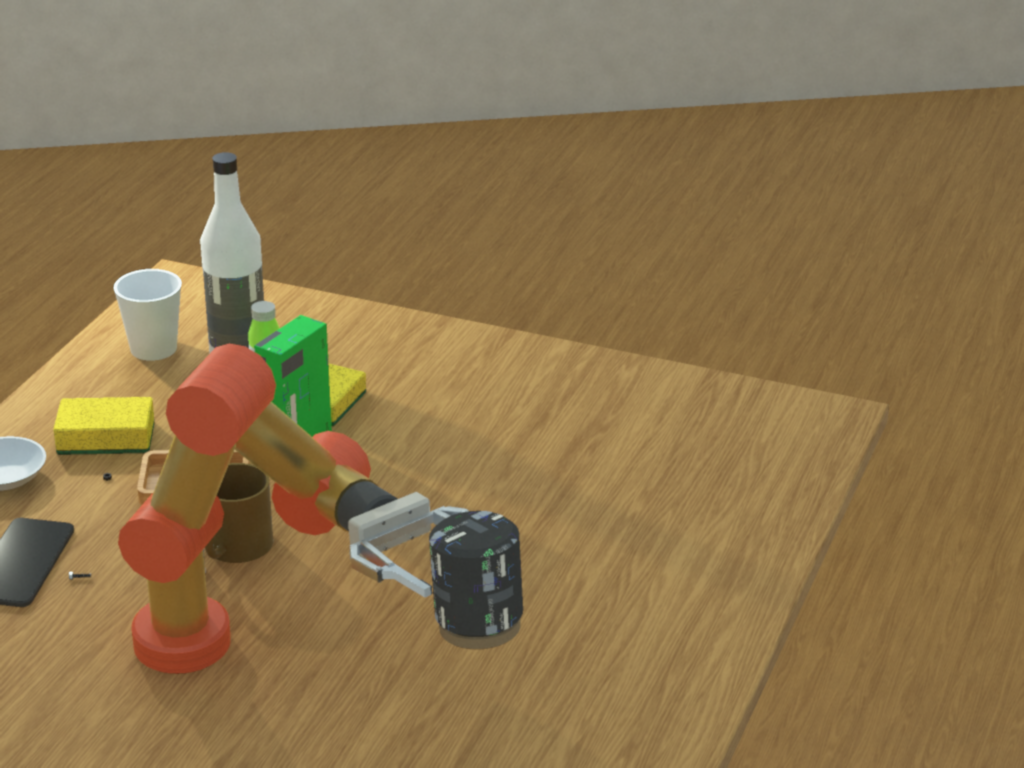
By my estimate, the mug at (243, 516) is 2.51 m from the camera.
Seen from the camera, the bottle at (230, 260) lies at a depth of 2.80 m.
The z-distance from the camera to the phone at (29, 557) is 2.54 m.
